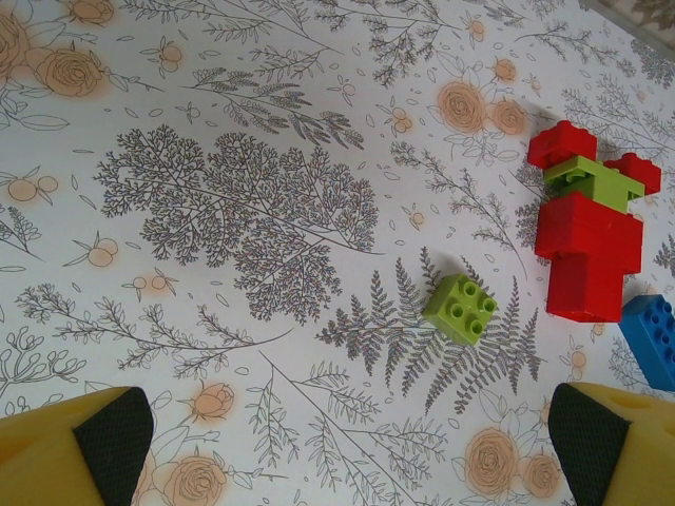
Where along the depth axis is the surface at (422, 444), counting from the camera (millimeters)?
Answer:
~243 mm
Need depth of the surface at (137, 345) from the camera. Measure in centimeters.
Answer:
~20.4 cm
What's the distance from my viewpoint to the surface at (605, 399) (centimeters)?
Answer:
~7.9 cm
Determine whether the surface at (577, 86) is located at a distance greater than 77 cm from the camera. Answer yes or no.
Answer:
no
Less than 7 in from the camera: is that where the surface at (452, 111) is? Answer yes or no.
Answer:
no
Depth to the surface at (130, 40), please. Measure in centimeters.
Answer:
~22.6 cm
